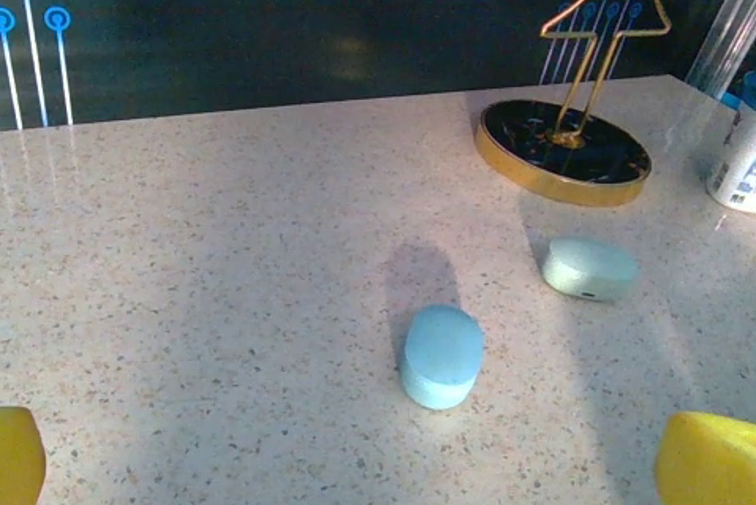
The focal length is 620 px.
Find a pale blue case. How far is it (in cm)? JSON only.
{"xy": [442, 356], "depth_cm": 31.7}
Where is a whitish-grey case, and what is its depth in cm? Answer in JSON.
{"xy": [589, 269], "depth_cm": 39.6}
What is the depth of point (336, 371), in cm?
33.2
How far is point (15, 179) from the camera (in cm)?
42.5
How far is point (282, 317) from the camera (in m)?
0.36
